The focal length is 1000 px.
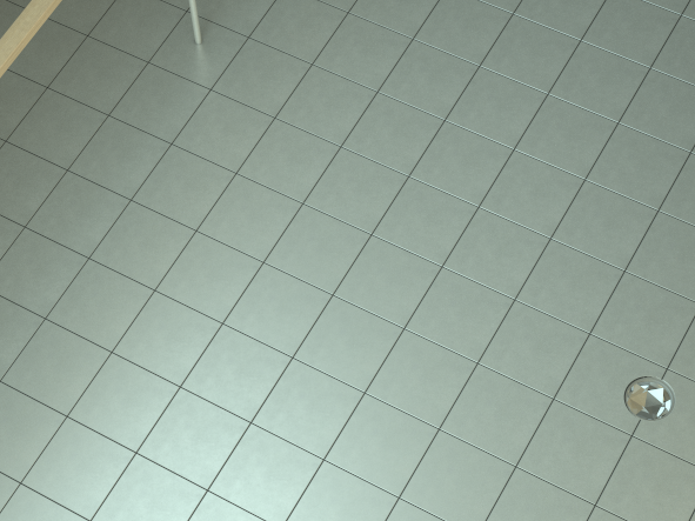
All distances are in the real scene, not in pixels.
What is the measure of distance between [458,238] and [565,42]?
43.3 inches

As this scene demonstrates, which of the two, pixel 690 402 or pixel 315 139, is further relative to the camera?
pixel 315 139

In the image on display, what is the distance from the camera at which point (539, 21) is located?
5.00 m

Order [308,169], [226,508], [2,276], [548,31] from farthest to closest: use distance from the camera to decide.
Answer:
[548,31]
[308,169]
[2,276]
[226,508]

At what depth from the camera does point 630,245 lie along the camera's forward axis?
4.33 m

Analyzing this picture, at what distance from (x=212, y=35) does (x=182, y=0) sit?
250 mm

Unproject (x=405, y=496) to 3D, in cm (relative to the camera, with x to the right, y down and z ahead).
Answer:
(22, 85, 368)

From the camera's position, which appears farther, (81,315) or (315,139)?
(315,139)

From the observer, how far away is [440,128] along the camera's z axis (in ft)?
15.3

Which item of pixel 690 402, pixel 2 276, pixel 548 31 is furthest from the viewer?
pixel 548 31

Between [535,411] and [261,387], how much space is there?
1057mm

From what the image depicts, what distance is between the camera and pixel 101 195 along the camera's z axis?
14.7 feet

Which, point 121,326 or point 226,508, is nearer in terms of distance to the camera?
point 226,508

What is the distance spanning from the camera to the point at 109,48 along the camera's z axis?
16.1ft

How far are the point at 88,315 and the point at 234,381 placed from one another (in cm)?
67

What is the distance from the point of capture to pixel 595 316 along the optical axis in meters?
4.13

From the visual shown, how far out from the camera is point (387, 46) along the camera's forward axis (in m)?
4.92

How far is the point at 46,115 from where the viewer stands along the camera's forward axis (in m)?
4.71

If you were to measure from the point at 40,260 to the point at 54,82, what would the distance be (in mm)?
910

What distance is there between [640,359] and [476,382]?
64 centimetres

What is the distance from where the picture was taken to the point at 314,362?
13.2 ft

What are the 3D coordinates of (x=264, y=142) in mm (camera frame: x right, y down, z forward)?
(-360, -469, 4626)

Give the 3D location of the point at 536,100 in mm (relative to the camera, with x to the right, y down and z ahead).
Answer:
(794, -627, 4748)
